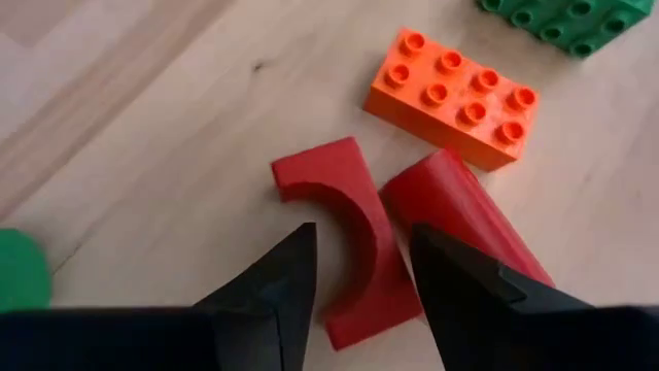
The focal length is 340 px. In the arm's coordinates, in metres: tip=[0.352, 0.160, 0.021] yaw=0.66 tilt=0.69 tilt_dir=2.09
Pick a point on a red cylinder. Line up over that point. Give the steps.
Red cylinder: at (464, 210)
Where the gripper would land: (360, 242)
Gap right in the image ≈ 0.034 m
Gap up in the image ≈ 0.011 m
Image right, in the arm's axes = (cos(yaw), sin(yaw)) = (cos(0.66), sin(0.66)) = (0.790, 0.613)
Image up, in the arm's axes = (-sin(yaw), cos(yaw)) = (-0.613, 0.790)
Move = gap right · image right + gap up · image up = 0.034 · (0.790, 0.613) + 0.011 · (-0.613, 0.790) = (0.020, 0.030) m
Target = tip + move = (0.352, 0.160) + (0.020, 0.030) = (0.372, 0.190) m
Distance to move = √(0.020² + 0.030²) = 0.036 m
Lined up already (within 0.02 m)? 0.036 ≥ 0.02, so no
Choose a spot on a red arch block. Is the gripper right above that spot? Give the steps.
Red arch block: at (387, 270)
Where the gripper would land: (360, 242)
Gap right in the image ≈ 0.007 m
Gap up in the image ≈ -0.009 m
Image right, in the arm's axes = (cos(yaw), sin(yaw)) = (cos(0.66), sin(0.66)) = (0.790, 0.613)
Image up, in the arm's axes = (-sin(yaw), cos(yaw)) = (-0.613, 0.790)
Move = gap right · image right + gap up · image up = 0.007 · (0.790, 0.613) + (-0.009) · (-0.613, 0.790) = (0.011, -0.003) m
Target = tip + move = (0.352, 0.160) + (0.011, -0.003) = (0.363, 0.157) m
Distance to move = √(0.011² + (-0.003)²) = 0.011 m
Lined up (within 0.02 m)? 0.011 < 0.02, so yes
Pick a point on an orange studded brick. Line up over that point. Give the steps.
Orange studded brick: at (452, 98)
Where the gripper would land: (360, 242)
Gap right in the image ≈ 0.037 m
Gap up in the image ≈ 0.056 m
Image right, in the arm's axes = (cos(yaw), sin(yaw)) = (cos(0.66), sin(0.66)) = (0.790, 0.613)
Image up, in the arm's axes = (-sin(yaw), cos(yaw)) = (-0.613, 0.790)
Move = gap right · image right + gap up · image up = 0.037 · (0.790, 0.613) + 0.056 · (-0.613, 0.790) = (-0.005, 0.067) m
Target = tip + move = (0.352, 0.160) + (-0.005, 0.067) = (0.347, 0.227) m
Distance to move = √((-0.005)² + 0.067²) = 0.067 m
Lined up already (within 0.02 m)? 0.067 ≥ 0.02, so no
